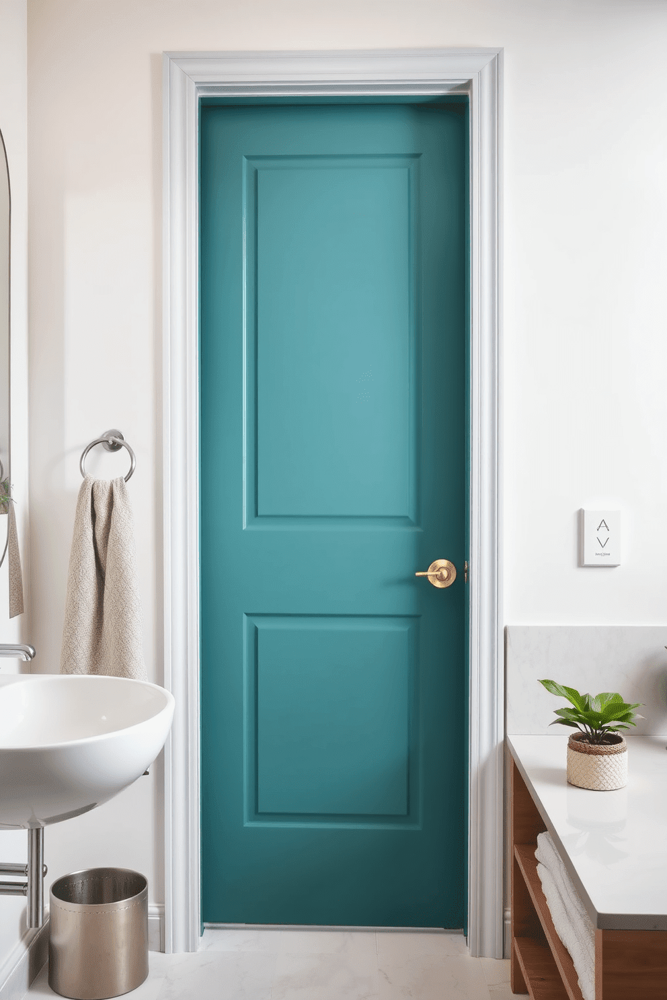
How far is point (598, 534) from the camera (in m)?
1.80
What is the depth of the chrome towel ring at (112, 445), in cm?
181.0
